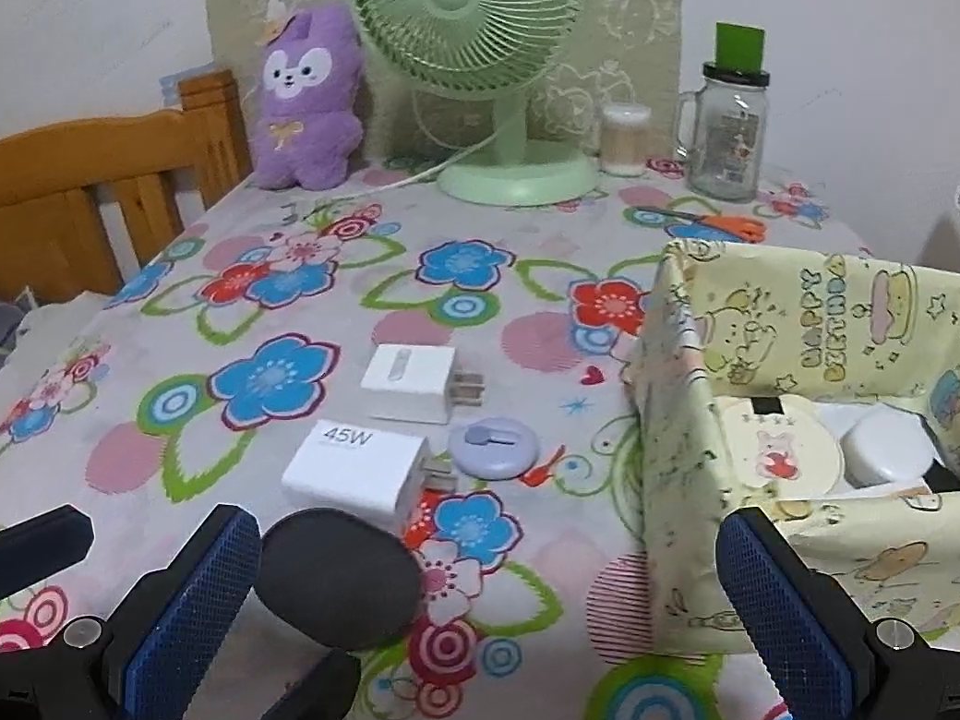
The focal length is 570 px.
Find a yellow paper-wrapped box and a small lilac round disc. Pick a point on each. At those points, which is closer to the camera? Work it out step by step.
Yellow paper-wrapped box: at (954, 514), depth ~ 11.9 cm
Small lilac round disc: at (492, 447), depth ~ 27.5 cm
Compare the depths: 11.9 < 27.5
Answer: yellow paper-wrapped box
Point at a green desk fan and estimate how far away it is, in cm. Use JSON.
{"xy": [474, 25], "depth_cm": 40.8}
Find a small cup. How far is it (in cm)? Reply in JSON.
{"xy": [626, 140], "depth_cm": 58.8}
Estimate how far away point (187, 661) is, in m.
0.078
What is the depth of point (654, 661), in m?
0.188
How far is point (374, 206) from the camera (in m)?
0.557
